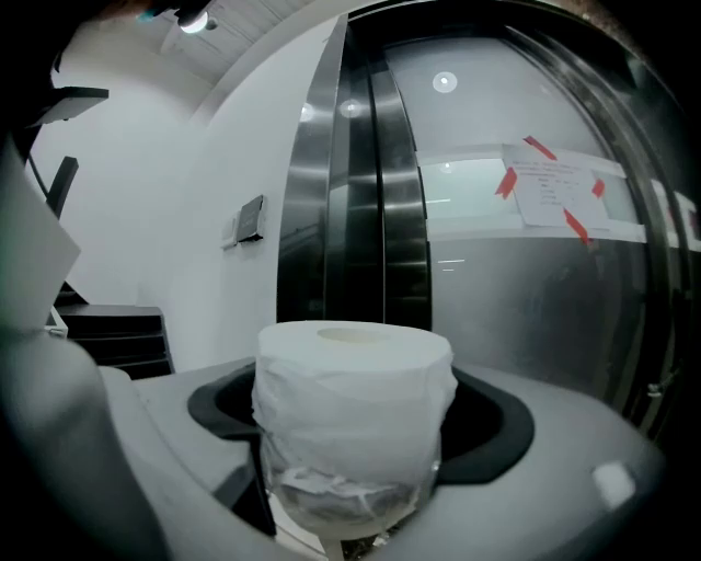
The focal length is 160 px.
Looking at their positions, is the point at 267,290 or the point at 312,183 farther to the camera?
the point at 267,290

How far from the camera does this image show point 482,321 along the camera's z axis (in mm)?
279

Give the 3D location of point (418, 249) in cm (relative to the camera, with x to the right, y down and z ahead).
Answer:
(14.3, -6.5, 33.4)

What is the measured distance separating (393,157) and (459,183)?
0.178 metres

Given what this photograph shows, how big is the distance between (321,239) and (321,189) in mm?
63

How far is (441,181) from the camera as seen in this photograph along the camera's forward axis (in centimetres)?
32.6

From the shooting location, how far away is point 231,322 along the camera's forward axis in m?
0.339

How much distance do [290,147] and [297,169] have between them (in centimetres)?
18.6

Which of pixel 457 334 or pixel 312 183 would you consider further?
pixel 457 334

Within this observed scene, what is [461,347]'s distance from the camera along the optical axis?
0.292 metres

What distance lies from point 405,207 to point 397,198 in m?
0.032

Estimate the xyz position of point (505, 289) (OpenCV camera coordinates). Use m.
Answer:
(0.310, 0.020, 0.263)

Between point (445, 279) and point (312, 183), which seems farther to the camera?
point (445, 279)

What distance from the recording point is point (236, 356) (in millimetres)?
326

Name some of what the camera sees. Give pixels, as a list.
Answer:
- holder (115, 335)
- roll (354, 393)

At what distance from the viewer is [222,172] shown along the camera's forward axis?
45.4 centimetres

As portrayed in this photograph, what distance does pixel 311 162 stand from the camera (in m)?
0.190

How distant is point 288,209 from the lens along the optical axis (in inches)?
7.89
